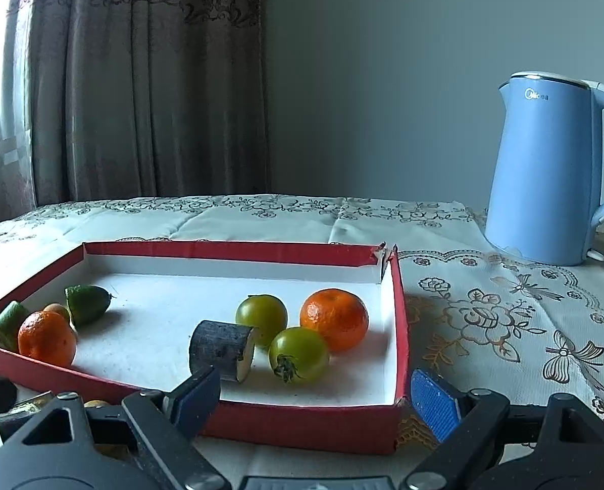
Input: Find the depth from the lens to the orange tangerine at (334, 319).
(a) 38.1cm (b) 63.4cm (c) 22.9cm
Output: c
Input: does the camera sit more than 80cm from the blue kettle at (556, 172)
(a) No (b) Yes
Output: a
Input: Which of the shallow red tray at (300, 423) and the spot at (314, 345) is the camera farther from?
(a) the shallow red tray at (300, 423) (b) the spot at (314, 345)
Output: b
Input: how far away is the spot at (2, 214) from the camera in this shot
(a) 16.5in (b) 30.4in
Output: b
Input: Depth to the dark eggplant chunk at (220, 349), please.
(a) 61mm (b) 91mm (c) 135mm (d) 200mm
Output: d
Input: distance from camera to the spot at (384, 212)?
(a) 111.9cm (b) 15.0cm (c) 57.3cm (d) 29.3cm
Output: c
